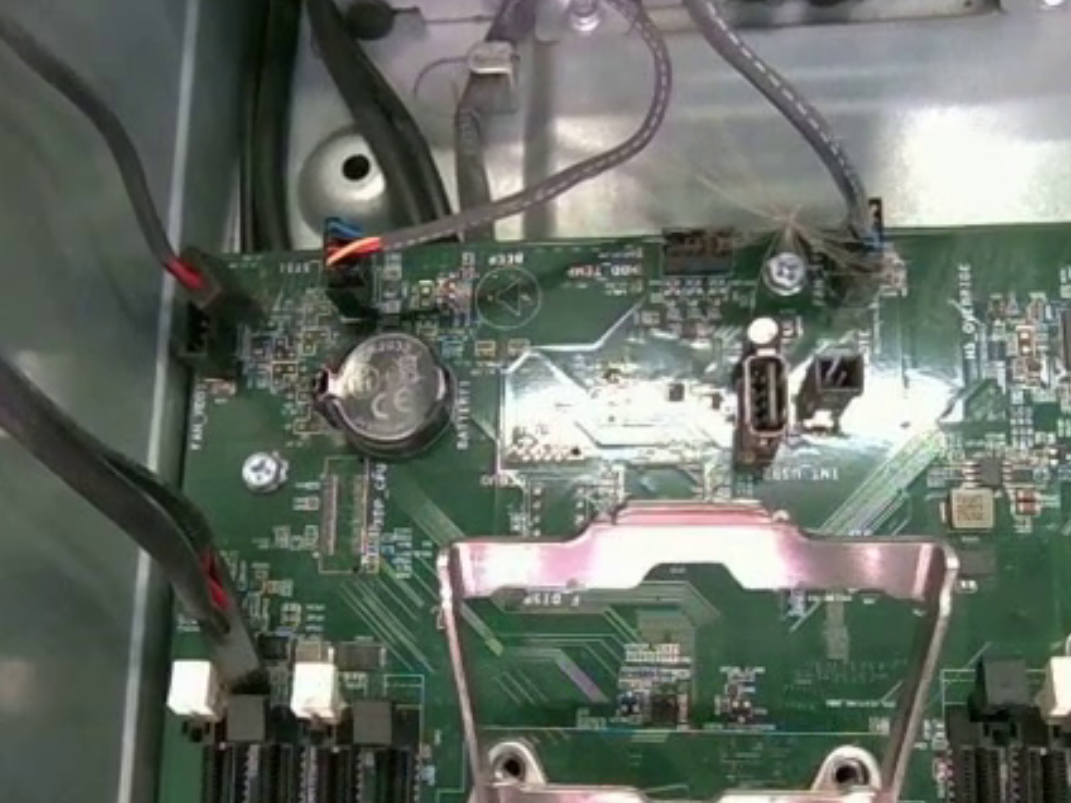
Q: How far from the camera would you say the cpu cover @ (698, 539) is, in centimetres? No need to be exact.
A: The cpu cover @ (698, 539) sits about 11cm away.
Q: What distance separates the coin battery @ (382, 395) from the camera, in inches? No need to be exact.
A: Looks like 7in.
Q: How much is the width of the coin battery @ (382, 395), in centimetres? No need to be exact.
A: Approximately 2cm.
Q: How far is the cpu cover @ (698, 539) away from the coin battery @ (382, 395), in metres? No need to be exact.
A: About 0.08m.
